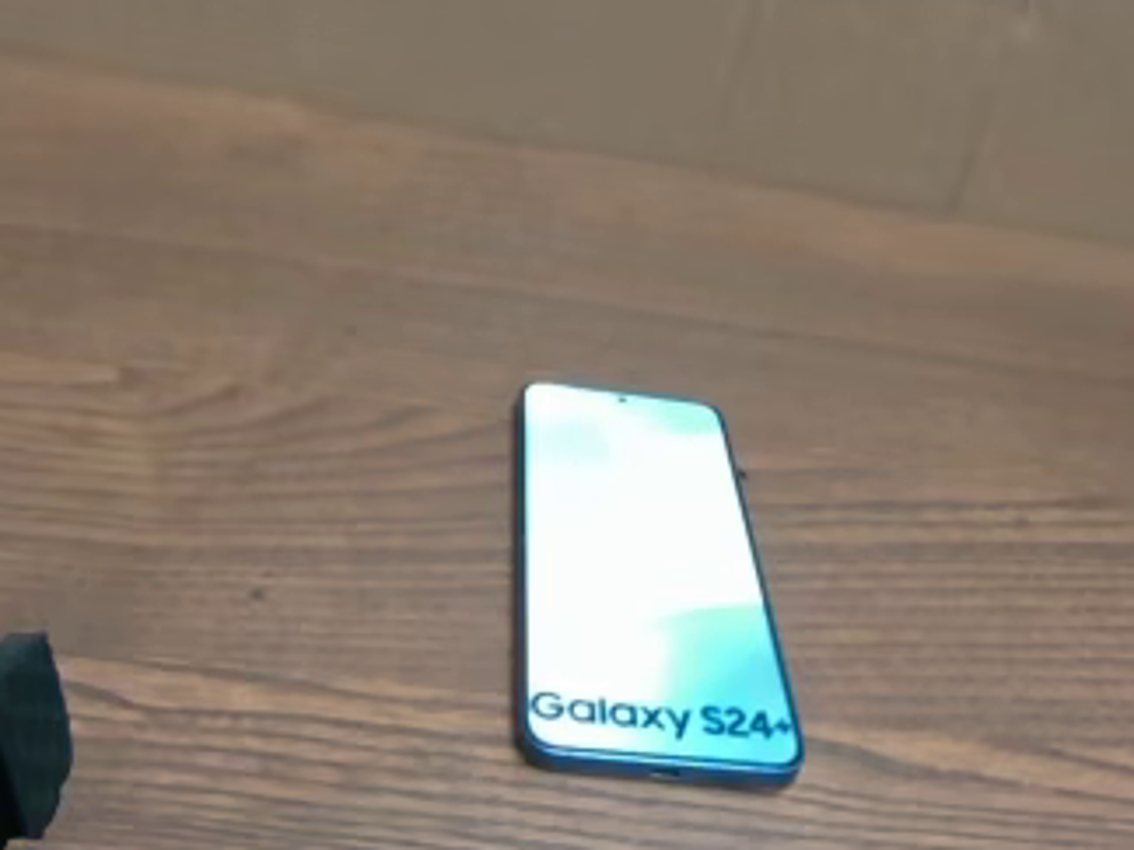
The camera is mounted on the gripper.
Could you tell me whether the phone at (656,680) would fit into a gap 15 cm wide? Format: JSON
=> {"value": true}
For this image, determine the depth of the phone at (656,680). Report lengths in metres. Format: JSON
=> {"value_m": 0.307}
